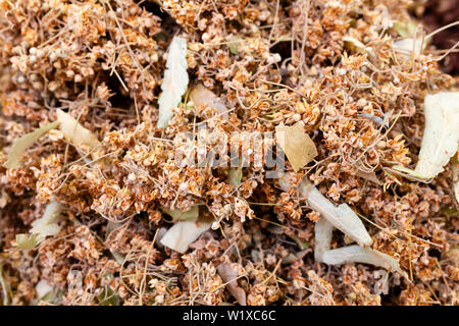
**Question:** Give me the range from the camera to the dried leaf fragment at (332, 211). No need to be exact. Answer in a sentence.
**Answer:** The depth is 275 millimetres.

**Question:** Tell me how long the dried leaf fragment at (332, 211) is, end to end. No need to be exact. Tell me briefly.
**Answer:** 47 millimetres end to end.

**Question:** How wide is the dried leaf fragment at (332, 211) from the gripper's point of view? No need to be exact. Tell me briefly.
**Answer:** Around 9 millimetres across.

